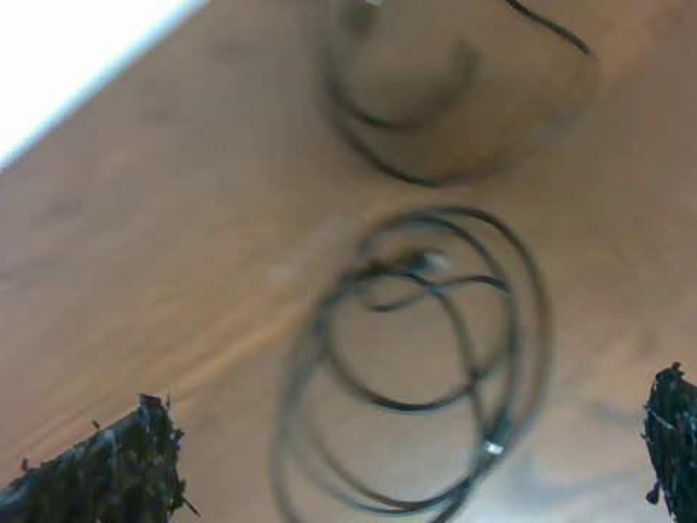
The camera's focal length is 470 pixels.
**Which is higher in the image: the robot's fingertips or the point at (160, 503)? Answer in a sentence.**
In the image, the robot's fingertips appear higher than the point at (160, 503).

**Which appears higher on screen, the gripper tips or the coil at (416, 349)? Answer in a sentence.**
The coil at (416, 349) is higher in the picture.

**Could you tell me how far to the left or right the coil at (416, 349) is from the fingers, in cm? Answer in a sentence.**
Lining my fingers up with the coil at (416, 349) takes a sideways move of 1.3 centimetres to the right.

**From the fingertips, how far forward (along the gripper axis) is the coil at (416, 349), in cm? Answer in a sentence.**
The forward offset of the coil at (416, 349) from the gripper's fingertips along the tool axis is 23.0 centimetres.

